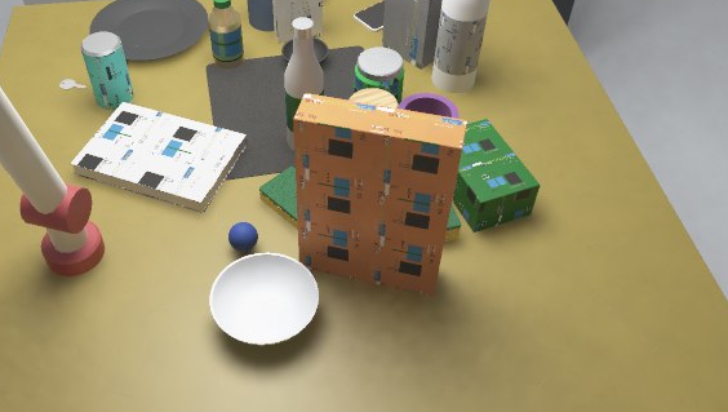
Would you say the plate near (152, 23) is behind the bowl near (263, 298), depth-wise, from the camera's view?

yes

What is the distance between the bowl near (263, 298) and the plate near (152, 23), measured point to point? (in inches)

approximately 27.3 in

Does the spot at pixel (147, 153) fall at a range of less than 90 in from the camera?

yes

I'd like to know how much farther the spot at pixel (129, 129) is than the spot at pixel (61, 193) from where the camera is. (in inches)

approximately 10.2 in

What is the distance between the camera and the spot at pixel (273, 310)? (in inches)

approximately 39.2 in

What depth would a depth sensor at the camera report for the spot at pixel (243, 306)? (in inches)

approximately 39.2 in

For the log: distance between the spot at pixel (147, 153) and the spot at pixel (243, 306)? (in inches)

approximately 12.8 in

